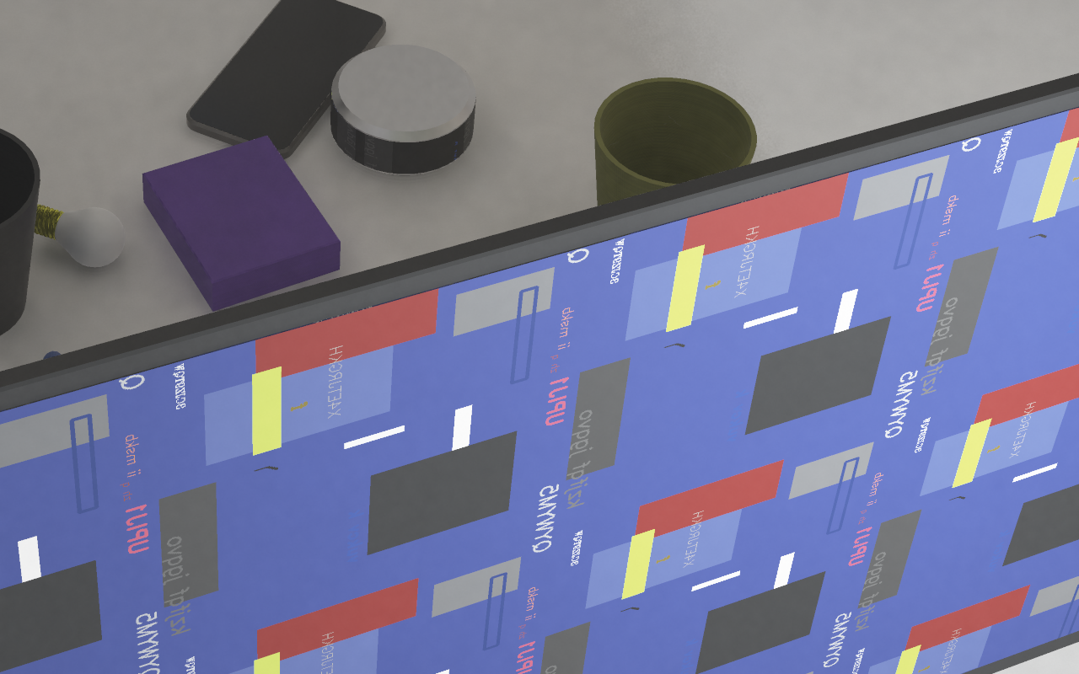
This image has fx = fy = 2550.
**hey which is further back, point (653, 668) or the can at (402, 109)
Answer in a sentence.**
Depth comparison of point (653, 668) and the can at (402, 109): the farther is the can at (402, 109).

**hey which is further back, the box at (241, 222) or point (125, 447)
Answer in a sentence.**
Depth comparison of the box at (241, 222) and point (125, 447): the farther is the box at (241, 222).

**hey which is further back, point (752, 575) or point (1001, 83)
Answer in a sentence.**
Depth comparison of point (752, 575) and point (1001, 83): the farther is point (1001, 83).

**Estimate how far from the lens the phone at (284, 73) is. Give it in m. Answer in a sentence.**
The scene depth at the phone at (284, 73) is 1.54 meters.

